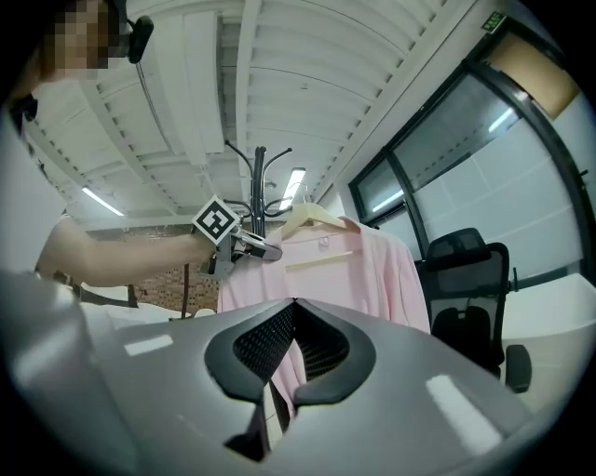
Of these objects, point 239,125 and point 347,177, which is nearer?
point 239,125

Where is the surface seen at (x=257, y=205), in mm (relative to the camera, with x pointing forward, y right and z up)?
(513, -156, 107)

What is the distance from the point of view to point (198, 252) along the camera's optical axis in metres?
0.243

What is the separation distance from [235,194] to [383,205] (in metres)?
2.793

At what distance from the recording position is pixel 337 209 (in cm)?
254.6

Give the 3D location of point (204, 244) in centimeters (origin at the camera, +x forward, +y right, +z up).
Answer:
(24.6, -18.5, -1.9)

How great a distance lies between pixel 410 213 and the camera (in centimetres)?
145.4

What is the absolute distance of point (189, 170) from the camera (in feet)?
6.266

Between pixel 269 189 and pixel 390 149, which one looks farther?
pixel 269 189

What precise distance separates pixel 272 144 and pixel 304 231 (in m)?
2.000

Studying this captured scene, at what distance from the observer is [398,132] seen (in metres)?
1.417

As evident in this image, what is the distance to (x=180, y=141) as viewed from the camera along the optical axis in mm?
1137

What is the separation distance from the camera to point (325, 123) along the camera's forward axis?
5.158ft

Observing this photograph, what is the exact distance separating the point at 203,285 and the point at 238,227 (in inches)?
123.64

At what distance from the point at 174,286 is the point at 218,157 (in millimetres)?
2738

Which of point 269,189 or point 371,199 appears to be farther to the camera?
point 269,189

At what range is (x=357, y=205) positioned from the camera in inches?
95.78

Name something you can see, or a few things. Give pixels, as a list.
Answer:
- robe (345,271)
